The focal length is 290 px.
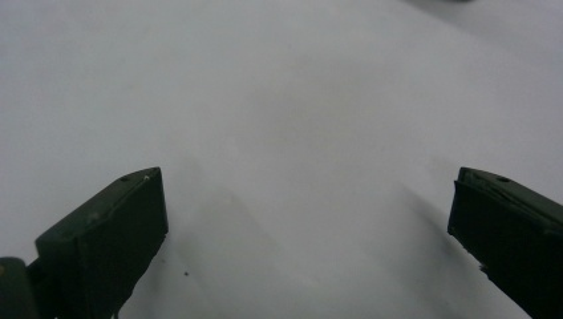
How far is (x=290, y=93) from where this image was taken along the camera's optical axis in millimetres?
126

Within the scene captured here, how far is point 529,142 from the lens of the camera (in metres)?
0.113

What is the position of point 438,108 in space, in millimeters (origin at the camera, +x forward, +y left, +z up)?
(122, -67, 21)

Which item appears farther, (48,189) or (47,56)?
(47,56)

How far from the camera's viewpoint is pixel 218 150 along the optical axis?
0.116 metres

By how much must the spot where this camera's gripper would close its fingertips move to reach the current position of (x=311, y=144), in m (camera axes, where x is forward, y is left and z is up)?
(0.003, -0.003, 0.012)

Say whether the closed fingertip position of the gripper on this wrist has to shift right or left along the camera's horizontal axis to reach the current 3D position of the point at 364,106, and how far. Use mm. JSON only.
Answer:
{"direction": "right", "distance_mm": 27}

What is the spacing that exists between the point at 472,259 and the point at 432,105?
6.2 cm

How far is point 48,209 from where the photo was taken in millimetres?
107

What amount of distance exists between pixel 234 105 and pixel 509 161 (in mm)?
111

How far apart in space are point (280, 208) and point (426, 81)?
8.6 centimetres

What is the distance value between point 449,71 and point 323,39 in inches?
2.34

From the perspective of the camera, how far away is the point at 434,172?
0.360ft

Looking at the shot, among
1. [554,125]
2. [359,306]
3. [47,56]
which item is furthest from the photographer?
[47,56]

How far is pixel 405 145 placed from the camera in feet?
0.376

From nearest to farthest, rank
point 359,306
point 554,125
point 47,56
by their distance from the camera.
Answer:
point 359,306, point 554,125, point 47,56

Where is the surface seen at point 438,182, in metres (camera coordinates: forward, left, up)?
(0.108, -0.059, -0.009)

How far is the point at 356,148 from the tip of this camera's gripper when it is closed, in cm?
2.4

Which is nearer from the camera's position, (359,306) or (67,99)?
(359,306)

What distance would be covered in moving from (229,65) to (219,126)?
33 mm

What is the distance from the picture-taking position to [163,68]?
134mm

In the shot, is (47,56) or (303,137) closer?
(303,137)

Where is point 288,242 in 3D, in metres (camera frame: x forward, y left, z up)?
(0.100, -0.003, -0.029)

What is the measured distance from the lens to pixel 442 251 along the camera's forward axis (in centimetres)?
9.8

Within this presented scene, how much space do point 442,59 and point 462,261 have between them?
8.9cm

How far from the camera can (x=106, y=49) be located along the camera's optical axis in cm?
14.0

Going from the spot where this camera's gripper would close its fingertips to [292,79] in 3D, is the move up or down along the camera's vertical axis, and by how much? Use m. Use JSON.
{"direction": "up", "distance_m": 0.042}
